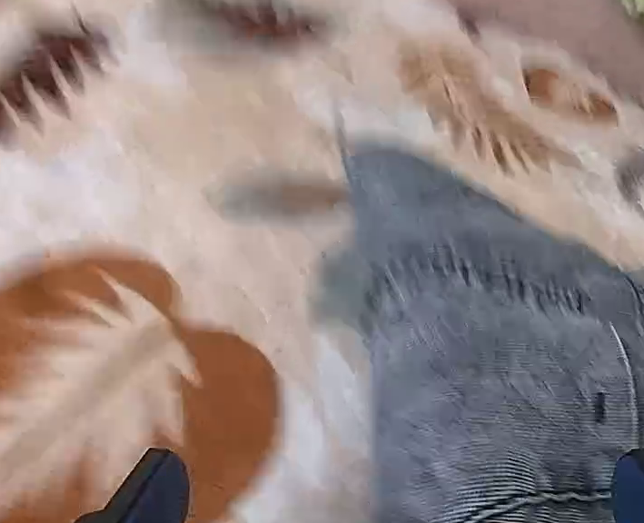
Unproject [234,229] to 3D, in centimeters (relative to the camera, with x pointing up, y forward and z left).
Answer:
(1.3, 22.9, 3.6)

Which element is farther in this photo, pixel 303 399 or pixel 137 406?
pixel 303 399

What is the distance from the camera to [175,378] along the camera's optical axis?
17.6 centimetres

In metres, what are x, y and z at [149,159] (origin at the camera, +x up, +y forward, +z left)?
(0.046, 0.237, 0.077)

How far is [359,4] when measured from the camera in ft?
1.420

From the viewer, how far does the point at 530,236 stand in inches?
8.25

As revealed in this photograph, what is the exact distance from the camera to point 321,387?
0.637 ft

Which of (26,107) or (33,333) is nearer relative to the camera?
(33,333)

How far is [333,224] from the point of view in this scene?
0.826ft

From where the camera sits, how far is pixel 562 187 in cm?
36.0

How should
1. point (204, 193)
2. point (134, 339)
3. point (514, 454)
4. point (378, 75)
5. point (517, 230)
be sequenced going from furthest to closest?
1. point (378, 75)
2. point (204, 193)
3. point (517, 230)
4. point (134, 339)
5. point (514, 454)

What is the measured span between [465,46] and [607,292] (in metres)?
0.322

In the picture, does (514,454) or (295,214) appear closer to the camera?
(514,454)

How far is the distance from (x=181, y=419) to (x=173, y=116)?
155 mm

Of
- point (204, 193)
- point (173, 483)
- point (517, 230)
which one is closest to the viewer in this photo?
point (173, 483)

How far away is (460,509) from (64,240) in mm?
165

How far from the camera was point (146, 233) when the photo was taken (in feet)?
0.692

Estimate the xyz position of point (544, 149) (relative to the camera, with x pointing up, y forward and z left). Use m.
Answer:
(0.086, 0.387, -0.164)

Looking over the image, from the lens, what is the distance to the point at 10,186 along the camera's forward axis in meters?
0.201

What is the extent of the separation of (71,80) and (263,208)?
0.124 meters

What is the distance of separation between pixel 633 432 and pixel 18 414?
20.3cm

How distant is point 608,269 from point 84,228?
217 millimetres

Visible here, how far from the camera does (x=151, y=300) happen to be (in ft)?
0.631
